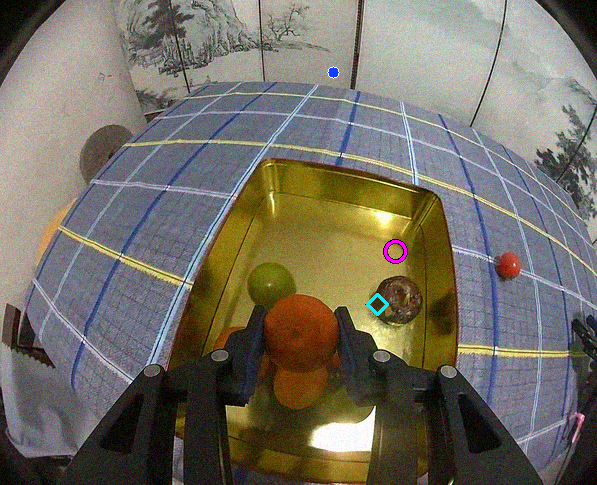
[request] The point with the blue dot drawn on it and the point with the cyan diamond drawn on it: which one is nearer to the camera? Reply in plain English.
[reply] Of the two, the point with the blue dot drawn on it and the point with the cyan diamond drawn on it, the one nearest the camera is the point with the cyan diamond drawn on it.
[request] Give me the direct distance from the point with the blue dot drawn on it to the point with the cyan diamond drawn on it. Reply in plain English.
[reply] The distance separating the point with the blue dot drawn on it and the point with the cyan diamond drawn on it is roughly 35.0 inches.
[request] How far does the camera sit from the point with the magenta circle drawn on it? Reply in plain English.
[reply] The point with the magenta circle drawn on it sits 8.1 inches from the camera.
